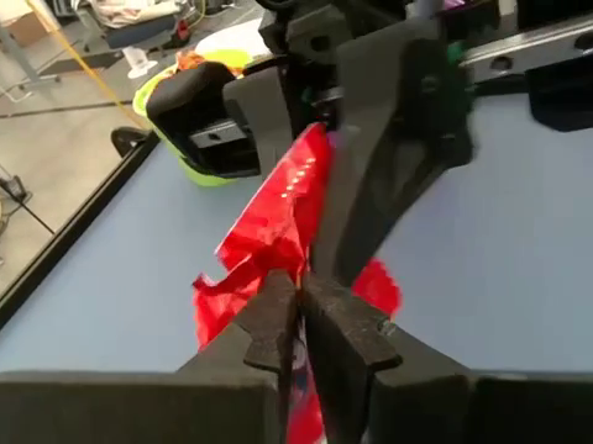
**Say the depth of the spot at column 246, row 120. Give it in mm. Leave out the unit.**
144

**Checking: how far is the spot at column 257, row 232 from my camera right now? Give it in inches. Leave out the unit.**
4.5

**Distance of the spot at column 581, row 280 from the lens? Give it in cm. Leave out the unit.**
29.0

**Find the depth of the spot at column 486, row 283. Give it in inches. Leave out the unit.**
12.1

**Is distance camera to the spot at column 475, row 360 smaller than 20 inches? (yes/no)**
yes

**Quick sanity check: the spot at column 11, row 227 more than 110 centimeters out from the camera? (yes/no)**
yes

